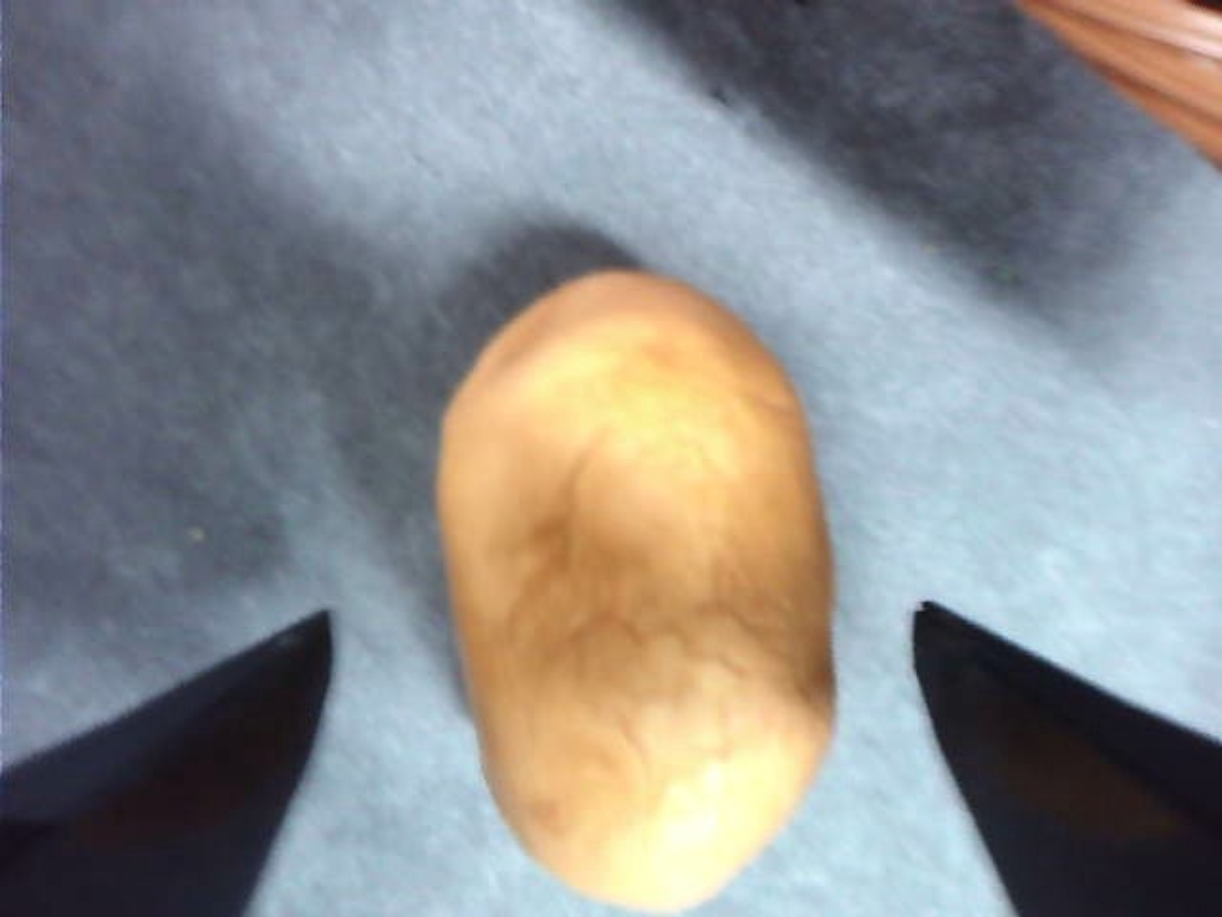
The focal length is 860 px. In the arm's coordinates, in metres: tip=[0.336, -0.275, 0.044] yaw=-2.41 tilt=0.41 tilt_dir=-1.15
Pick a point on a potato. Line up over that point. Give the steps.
Potato: at (642, 595)
Going straight down, the gripper lands at: (624, 635)
Gap right in the image ≈ -0.002 m
Gap up in the image ≈ 0.010 m
Image right, in the arm's axes = (cos(yaw), sin(yaw)) = (cos(-2.41), sin(-2.41)) = (-0.744, -0.668)
Image up, in the arm's axes = (-sin(yaw), cos(yaw)) = (0.668, -0.744)
Move = gap right × image right + gap up × image up = -0.002 × (-0.744, -0.668) + 0.010 × (0.668, -0.744) = (0.008, -0.006) m
Goal = tip + move = (0.336, -0.275) + (0.008, -0.006) = (0.344, -0.281) m
Distance to move = √(0.008² + (-0.006)²) = 0.010 m
Lined up already (within 0.02 m)? 0.010 < 0.02, so yes
